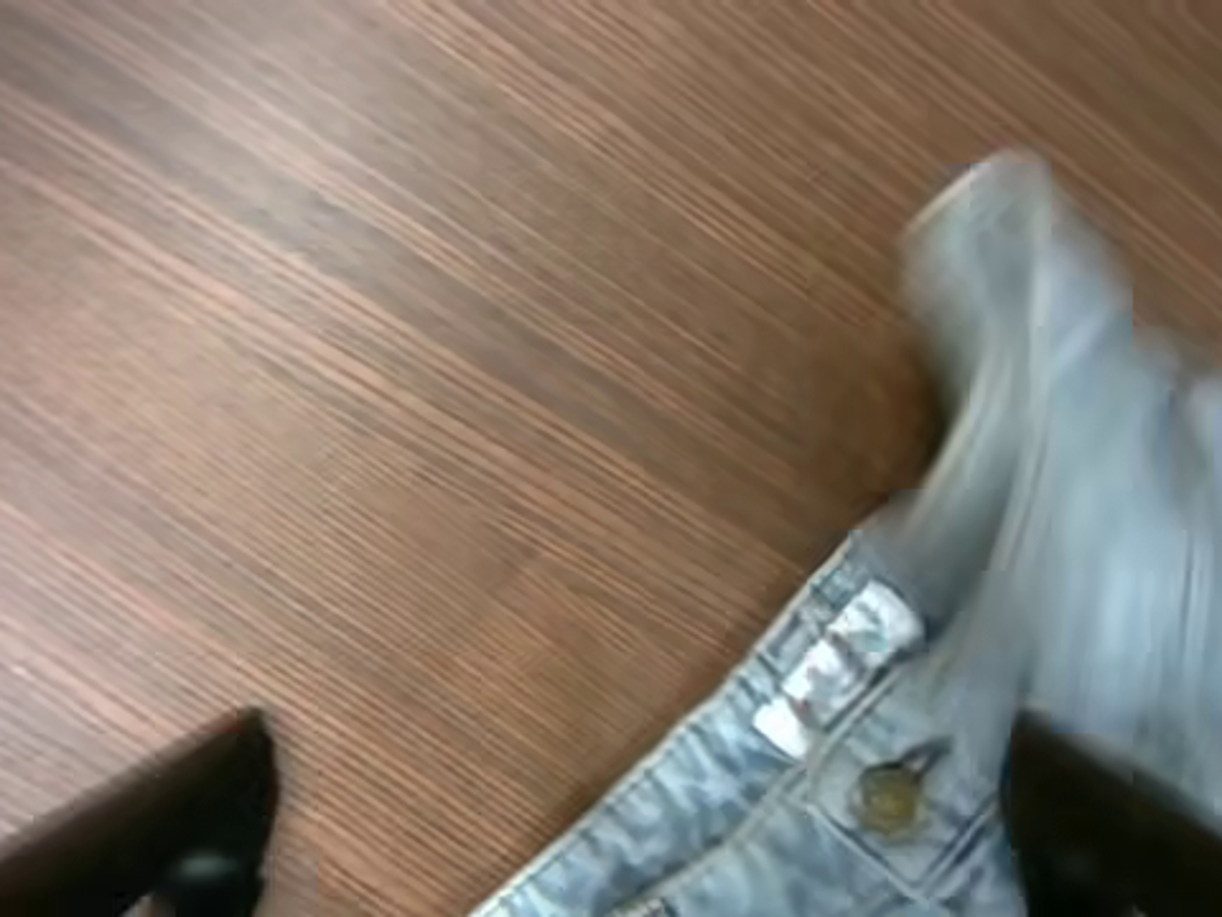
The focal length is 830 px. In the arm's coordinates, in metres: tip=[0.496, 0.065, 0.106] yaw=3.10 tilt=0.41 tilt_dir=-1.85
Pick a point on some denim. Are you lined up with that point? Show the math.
Denim: pixel (1167, 561)
Spot straight below the gripper: (596, 565)
Error right in the image ≈ 0.151 m
Error up in the image ≈ 0.000 m
Image right, in the arm's axes = (cos(yaw), sin(yaw)) = (cos(3.10), sin(3.10)) = (-0.999, 0.042)
Image up, in the arm's axes = (-sin(yaw), cos(yaw)) = (-0.042, -0.999)
Move = error right · image right + error up · image up = 0.151 · (-0.999, 0.042) + 0.000 · (-0.042, -0.999) = (-0.151, 0.006) m
Target = tip + move = (0.496, 0.065) + (-0.151, 0.006) = (0.345, 0.071) m
Length of the move = √((-0.151)² + 0.006²) = 0.151 m
Lined up (within 0.02 m)? 0.151 ≥ 0.02, so no
